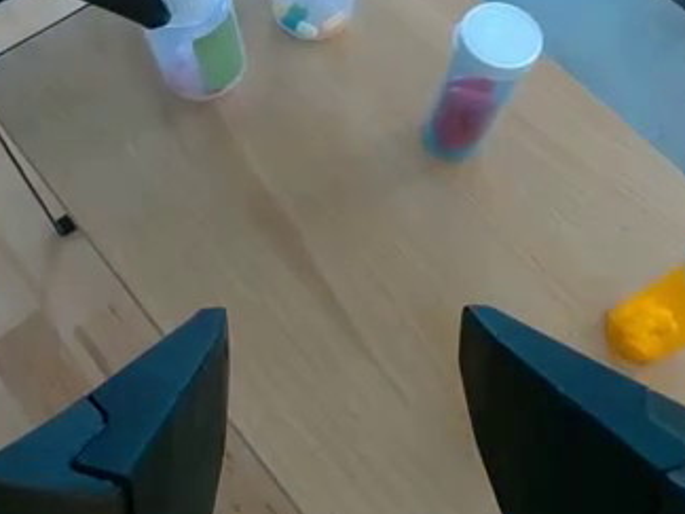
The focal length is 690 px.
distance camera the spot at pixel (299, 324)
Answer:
0.239 metres
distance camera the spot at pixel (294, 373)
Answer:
0.232 metres
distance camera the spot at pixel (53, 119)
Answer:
0.255 metres
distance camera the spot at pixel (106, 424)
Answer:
0.067 metres
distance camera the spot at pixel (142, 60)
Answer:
0.271 metres
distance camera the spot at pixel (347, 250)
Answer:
0.252 metres
